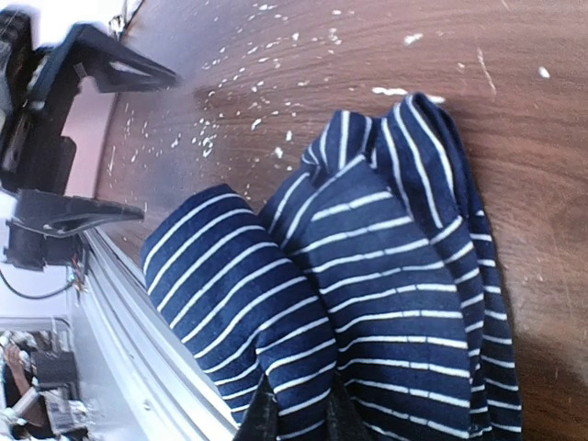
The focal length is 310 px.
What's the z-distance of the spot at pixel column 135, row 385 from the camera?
24.1 cm
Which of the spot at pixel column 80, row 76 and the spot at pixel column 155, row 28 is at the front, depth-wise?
the spot at pixel column 80, row 76
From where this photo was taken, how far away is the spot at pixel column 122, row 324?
27.2 cm
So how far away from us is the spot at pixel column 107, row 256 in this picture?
32.6 cm
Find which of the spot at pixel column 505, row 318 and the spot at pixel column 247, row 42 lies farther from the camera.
the spot at pixel column 247, row 42
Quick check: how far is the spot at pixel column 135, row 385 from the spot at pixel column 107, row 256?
15.9 cm
